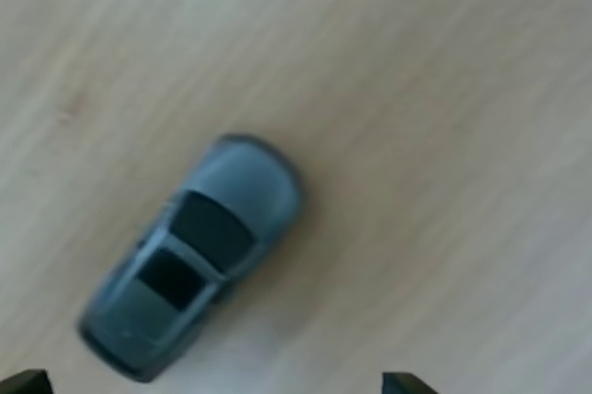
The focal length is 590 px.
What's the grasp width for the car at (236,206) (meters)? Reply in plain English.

The width of the car at (236,206) is 0.025 m.

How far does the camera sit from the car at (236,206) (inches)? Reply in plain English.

The distance between the lens and the car at (236,206) is 5.5 in.

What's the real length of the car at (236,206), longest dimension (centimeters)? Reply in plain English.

Lengthwise, the car at (236,206) comes in at around 6.6 cm.

